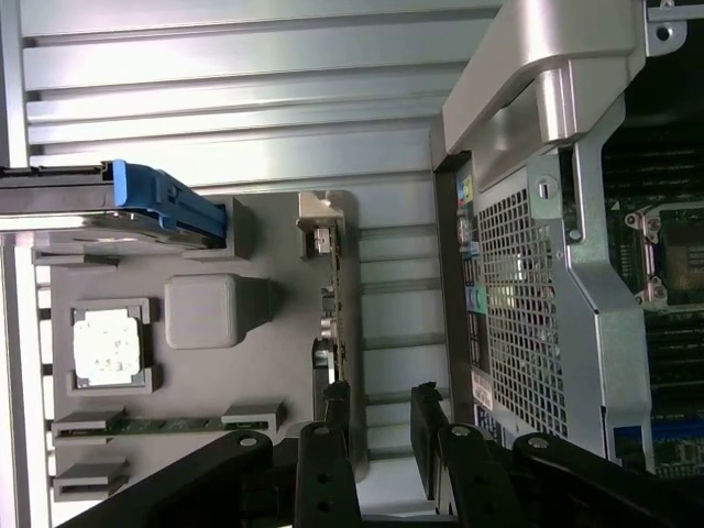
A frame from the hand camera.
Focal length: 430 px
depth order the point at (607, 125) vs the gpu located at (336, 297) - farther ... The gpu located at (336, 297)
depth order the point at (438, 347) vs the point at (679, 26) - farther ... The point at (438, 347)
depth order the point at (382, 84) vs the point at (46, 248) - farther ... The point at (382, 84)
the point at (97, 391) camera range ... 0.29 m
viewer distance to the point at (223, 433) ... 0.28 m
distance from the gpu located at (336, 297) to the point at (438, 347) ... 0.12 m
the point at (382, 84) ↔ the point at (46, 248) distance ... 0.24 m
